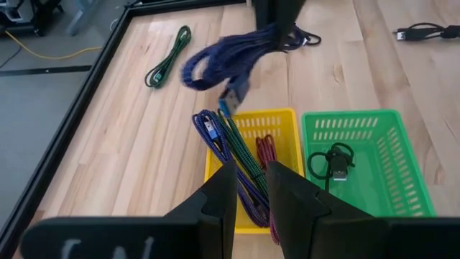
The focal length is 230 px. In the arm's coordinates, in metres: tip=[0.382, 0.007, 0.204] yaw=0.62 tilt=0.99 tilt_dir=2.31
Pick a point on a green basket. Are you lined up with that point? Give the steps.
Green basket: at (384, 187)
Going straight down, the gripper lands at: (272, 249)
Gap right in the picture ~ 0.144 m
Gap up in the picture ~ 0.064 m
Picture right, in the arm's axes = (cos(yaw), sin(yaw)) = (cos(0.62), sin(0.62)) = (0.814, 0.581)
Picture up, in the arm's axes = (-sin(yaw), cos(yaw)) = (-0.581, 0.814)
Move = gap right * picture right + gap up * picture up = 0.144 * (0.814, 0.581) + 0.064 * (-0.581, 0.814) = (0.080, 0.136) m
New position = tip + move = (0.382, 0.007) + (0.080, 0.136) = (0.462, 0.143) m
Length of the move = sqrt(0.080**2 + 0.136**2) = 0.158 m
Lined up (within 0.02 m)? 0.158 >= 0.02, so no
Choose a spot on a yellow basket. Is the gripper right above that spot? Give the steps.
Yellow basket: at (257, 123)
Going straight down, the gripper lands at: (272, 249)
Gap right in the picture ~ -0.003 m
Gap up in the picture ~ 0.149 m
Picture right, in the arm's axes = (cos(yaw), sin(yaw)) = (cos(0.62), sin(0.62)) = (0.814, 0.581)
Picture up, in the arm's axes = (-sin(yaw), cos(yaw)) = (-0.581, 0.814)
Move = gap right * picture right + gap up * picture up = -0.003 * (0.814, 0.581) + 0.149 * (-0.581, 0.814) = (-0.089, 0.120) m
New position = tip + move = (0.382, 0.007) + (-0.089, 0.120) = (0.293, 0.127) m
Length of the move = sqrt((-0.089)**2 + 0.120**2) = 0.149 m
Lined up (within 0.02 m)? 0.149 >= 0.02, so no
